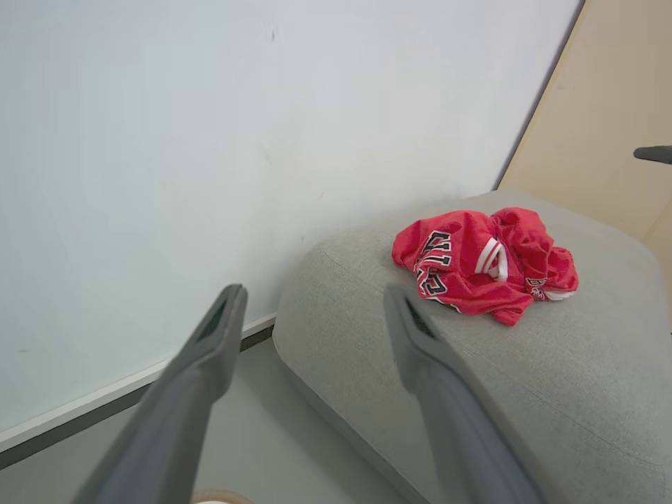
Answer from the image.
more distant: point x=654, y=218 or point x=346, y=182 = point x=654, y=218
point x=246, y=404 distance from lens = 64.2 centimetres
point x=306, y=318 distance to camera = 55.9 centimetres
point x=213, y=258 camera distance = 56.7 centimetres
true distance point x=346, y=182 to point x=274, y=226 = 21.1 centimetres
